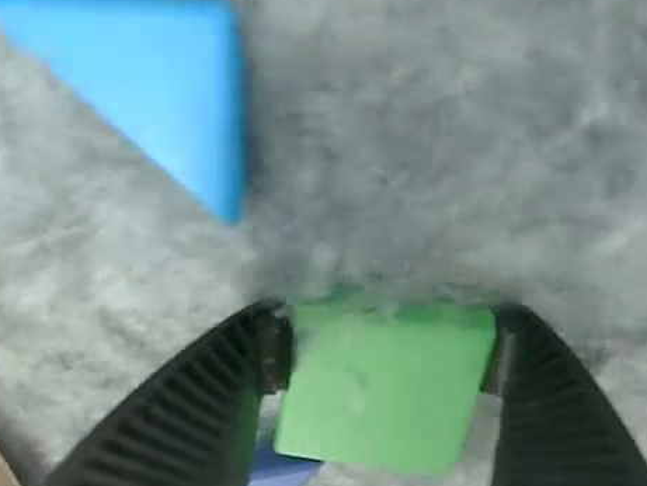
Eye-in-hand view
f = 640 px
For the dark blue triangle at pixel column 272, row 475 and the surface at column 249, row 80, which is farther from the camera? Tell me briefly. Farther: the dark blue triangle at pixel column 272, row 475
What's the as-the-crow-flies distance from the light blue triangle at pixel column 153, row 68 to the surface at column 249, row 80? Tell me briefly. Approximately 1.6 centimetres.
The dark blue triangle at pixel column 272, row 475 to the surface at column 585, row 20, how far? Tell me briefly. Roughly 11.0 centimetres in a straight line.
